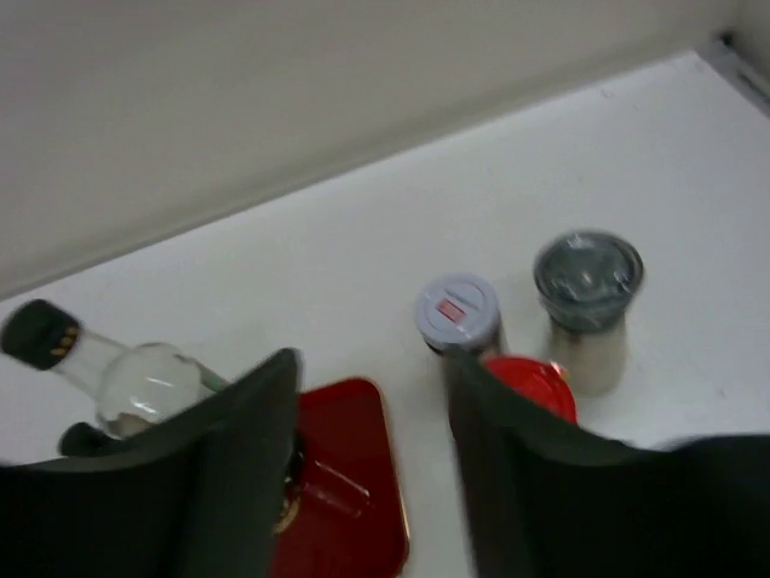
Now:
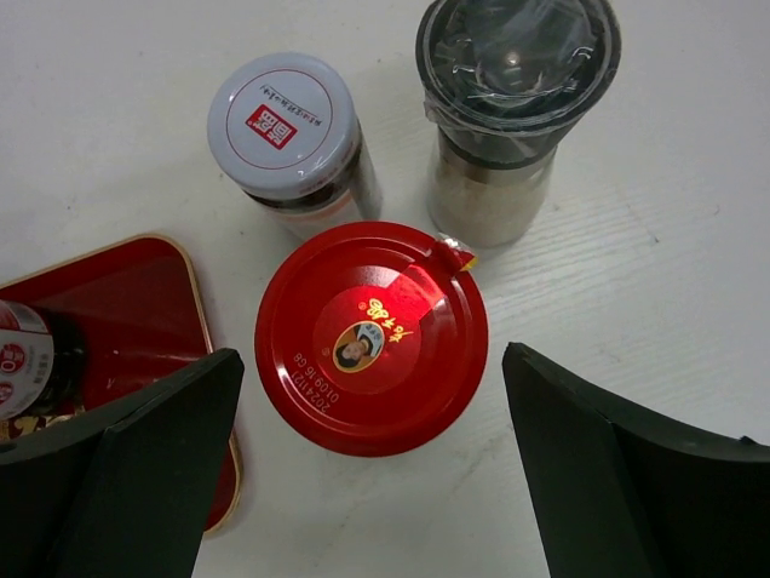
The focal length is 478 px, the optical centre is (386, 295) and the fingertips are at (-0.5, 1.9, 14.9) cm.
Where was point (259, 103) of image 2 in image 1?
[444, 298]
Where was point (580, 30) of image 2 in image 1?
[620, 262]
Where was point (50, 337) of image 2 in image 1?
[292, 439]
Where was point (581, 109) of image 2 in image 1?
[627, 302]
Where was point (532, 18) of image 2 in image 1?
[593, 258]
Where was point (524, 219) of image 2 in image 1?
[613, 372]
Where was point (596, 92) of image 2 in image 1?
[633, 293]
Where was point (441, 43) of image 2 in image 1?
[546, 270]
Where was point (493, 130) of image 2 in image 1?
[577, 313]
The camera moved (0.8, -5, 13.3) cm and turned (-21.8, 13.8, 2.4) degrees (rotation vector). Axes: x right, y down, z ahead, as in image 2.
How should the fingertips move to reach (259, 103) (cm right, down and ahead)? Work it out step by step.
Same point in image 1: (444, 298)
Lens distortion: small
Corrected for the turn = (444, 298) rotated by (21.8, -13.8, -2.4) degrees = (323, 106)
Parallax in x = 323 - 259 = 64 px
Pixels from centre = 323 - 386 = -63 px
Depth = (focal length * move right - pixels from centre * move ahead) / parallax = (478 * 0.8 - (-63) * 13.3) / 64 = (382.4 - (-837.9)) / 64 = 1220.3 / 64 = 19.1 cm
Right of the camera = (x - centre x) * depth / focal length = (259 - 386) * 19.1 / 478 = -5.1 cm
Down from the camera = (y - centre y) * depth / focal length = (103 - 295) * 19.1 / 478 = -7.7 cm
From the fingertips = (right, down, depth) - fingertips = (-5.1, -7.7, 19.1) - (-0.5, 1.9, 14.9) = (-4.6, -9.6, 4.2) cm
Would the fingertips close on that exact spot? no
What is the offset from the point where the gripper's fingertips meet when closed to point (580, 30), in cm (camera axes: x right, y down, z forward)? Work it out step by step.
Same point in image 1: (620, 262)
Lens distortion: small
Corrected for the turn = (620, 262) rotated by (21.8, -13.8, -2.4) degrees = (500, 68)
Parallax in x = 500 - 580 = -80 px
Pixels from centre = 500 - 386 = 114 px
Depth = (focal length * move right - pixels from centre * move ahead) / parallax = (478 * 0.8 - 114 * 13.3) / (-80) = (382.4 - 1516.2) / (-80) = -1133.8 / (-80) = 14.2 cm
Right of the camera = (x - centre x) * depth / focal length = (580 - 386) * 14.2 / 478 = 5.8 cm
Down from the camera = (y - centre y) * depth / focal length = (30 - 295) * 14.2 / 478 = -7.9 cm
From the fingertips = (right, down, depth) - fingertips = (5.8, -7.9, 14.2) - (-0.5, 1.9, 14.9) = (6.3, -9.8, -0.7) cm
Would the fingertips close on that exact spot? no
